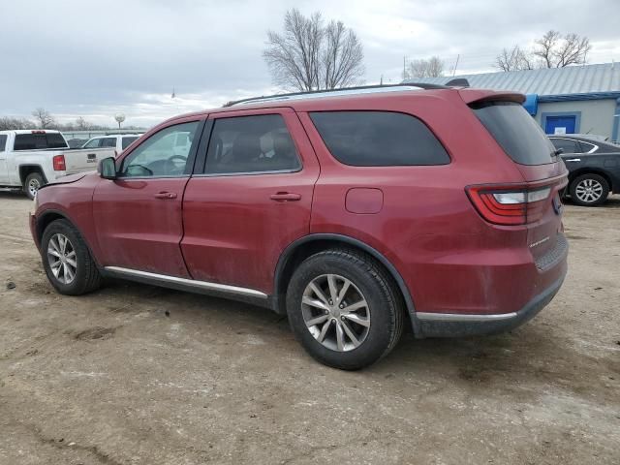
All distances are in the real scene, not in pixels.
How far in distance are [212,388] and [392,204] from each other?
1574mm

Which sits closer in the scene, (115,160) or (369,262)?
(369,262)

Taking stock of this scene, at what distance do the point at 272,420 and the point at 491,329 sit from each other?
1.32m

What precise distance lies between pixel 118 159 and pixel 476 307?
3241 mm

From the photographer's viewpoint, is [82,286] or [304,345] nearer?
[304,345]

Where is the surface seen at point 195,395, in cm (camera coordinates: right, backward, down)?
(-69, -305, 98)

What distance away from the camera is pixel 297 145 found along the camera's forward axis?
342 cm

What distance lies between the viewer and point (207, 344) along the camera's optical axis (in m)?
3.80

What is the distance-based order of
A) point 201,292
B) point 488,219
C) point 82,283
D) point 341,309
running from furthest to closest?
point 82,283 > point 201,292 > point 341,309 > point 488,219

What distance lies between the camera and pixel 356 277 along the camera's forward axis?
3.08m

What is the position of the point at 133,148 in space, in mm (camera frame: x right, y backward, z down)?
(-1529, -4379, -725)

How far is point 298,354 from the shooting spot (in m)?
3.62

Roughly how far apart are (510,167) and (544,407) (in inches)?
54.0

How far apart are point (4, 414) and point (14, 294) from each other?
253 cm

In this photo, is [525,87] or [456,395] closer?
[456,395]

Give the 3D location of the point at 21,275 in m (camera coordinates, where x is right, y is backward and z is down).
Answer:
(-3.24, -5.68, 0.48)

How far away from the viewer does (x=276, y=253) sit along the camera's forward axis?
135 inches

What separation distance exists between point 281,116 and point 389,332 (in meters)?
1.65

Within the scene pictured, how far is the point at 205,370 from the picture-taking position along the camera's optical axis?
337cm

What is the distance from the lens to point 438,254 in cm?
285

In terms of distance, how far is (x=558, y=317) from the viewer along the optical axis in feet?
13.9

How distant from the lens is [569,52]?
52344mm

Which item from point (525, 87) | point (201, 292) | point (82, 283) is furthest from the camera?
point (525, 87)
